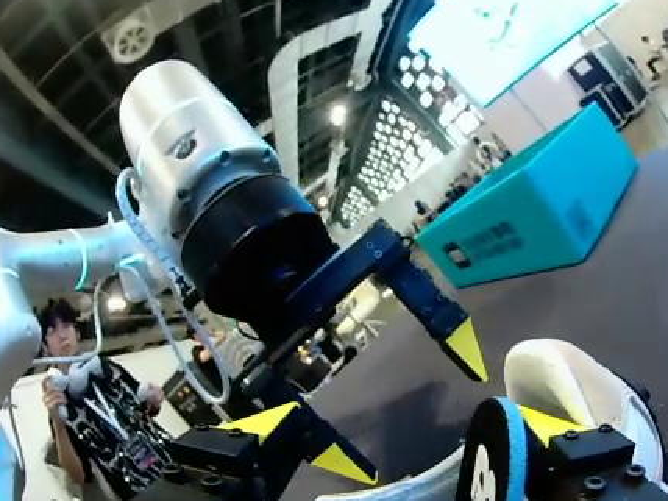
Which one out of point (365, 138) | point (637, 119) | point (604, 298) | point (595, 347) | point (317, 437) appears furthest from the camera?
point (365, 138)

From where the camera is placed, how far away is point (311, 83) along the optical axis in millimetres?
6098

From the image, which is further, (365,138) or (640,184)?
(365,138)

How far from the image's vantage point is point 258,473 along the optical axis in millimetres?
77

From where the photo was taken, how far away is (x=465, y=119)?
579.2 cm

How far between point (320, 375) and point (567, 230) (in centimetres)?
252.1

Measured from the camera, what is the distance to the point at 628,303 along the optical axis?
0.197 m

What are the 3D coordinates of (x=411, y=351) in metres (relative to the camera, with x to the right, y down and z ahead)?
(0.134, 0.180, 0.553)

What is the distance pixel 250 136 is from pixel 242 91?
6355mm

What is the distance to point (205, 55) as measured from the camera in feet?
14.816

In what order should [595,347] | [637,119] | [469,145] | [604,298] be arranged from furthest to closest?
1. [469,145]
2. [637,119]
3. [604,298]
4. [595,347]

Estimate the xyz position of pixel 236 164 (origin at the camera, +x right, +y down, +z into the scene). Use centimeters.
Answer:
(-6.5, -5.6, 20.3)

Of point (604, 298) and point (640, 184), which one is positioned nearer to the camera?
point (604, 298)

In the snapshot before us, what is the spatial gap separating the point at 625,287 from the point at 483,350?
0.188 m

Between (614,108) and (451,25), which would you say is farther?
(614,108)

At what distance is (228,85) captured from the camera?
17.348 ft

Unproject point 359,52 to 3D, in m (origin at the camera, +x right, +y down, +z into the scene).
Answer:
(0.302, -4.073, 5.874)

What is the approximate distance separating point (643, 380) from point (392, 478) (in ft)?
0.814

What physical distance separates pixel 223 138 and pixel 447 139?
689.6 cm

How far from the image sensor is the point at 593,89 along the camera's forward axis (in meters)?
3.444

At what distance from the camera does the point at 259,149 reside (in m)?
0.214

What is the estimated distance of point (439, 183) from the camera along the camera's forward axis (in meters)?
6.535

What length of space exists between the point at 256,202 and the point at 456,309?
4.73 inches
